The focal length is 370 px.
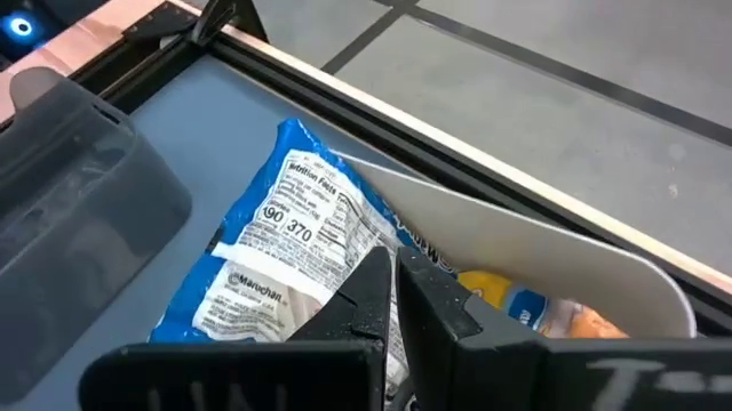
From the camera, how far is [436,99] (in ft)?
4.55

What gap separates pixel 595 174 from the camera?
3.850 ft

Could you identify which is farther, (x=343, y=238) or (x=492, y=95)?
(x=492, y=95)

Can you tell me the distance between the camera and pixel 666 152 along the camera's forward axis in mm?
1182

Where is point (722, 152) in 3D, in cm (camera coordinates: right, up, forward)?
(112.7, 15.6, 116.0)

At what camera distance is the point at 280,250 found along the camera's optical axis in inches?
7.06

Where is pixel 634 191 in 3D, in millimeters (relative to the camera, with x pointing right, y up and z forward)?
(829, 33, 1133)

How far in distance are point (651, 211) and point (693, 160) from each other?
0.826 ft

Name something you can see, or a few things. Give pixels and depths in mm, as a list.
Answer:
- blue-and-white packet (291, 257): 181 mm
- yellow-and-blue packet (520, 307): 180 mm

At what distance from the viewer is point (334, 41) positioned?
1.62 m

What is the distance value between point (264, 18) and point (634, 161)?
1.64m

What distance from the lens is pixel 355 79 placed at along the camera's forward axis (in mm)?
1484

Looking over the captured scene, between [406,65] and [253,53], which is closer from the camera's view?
[253,53]

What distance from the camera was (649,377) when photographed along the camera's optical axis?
0.04 m

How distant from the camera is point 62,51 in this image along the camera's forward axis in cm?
40.7

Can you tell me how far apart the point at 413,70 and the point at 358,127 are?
128.5cm

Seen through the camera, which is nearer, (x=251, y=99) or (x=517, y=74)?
(x=251, y=99)

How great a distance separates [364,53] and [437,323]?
1.62 meters
